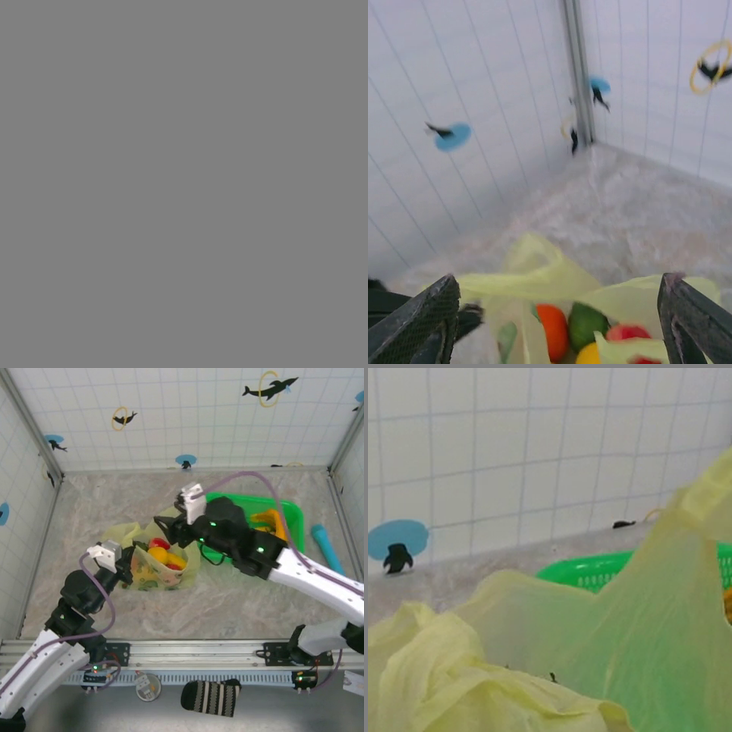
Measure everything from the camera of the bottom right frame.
Q: Work out how far point (519, 504) is from point (635, 426).
[A] 0.226 m [B] 0.365 m
A: A
Q: Work out how far point (404, 576) is from point (632, 496).
[A] 0.414 m [B] 0.235 m
A: A
Q: Work out how far point (371, 410) is from point (725, 421).
[A] 0.139 m [B] 1.301 m [C] 0.618 m [D] 0.293 m
A: C
Q: From where this photo was taken, how far away is point (519, 504)?
[A] 0.482 m [B] 0.763 m
A: B
Q: Point (635, 426) is how far from the camera?
[A] 0.816 m [B] 1.452 m
A: A
Q: What depth would a depth sensor at the camera report for point (632, 496)?
[A] 0.461 m [B] 0.878 m [C] 3.187 m [D] 1.673 m
A: B
Q: I need to know which of point (404, 576) and point (725, 421) is farther from the camera.
[A] point (725, 421) [B] point (404, 576)
A: A
